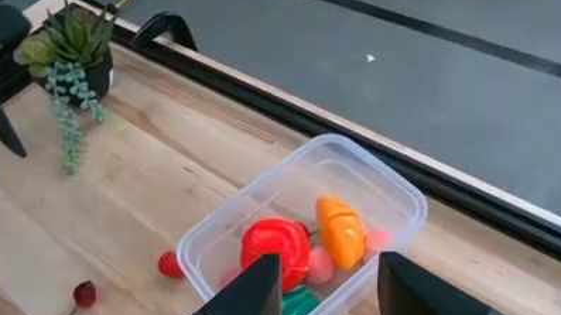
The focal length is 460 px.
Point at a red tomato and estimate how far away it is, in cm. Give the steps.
Pixel: (274, 235)
Edges: (247, 231), (307, 268)
Size in the image = sqrt((307 - 247)**2 + (268 - 231)**2) = 70 px
Physical size ~ 5.5 cm
Distance = focal length * physical size / size in the image = 460 * 5.5 / 70 = 36.1 cm
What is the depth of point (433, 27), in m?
2.073
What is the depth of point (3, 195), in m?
0.529
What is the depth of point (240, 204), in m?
0.387
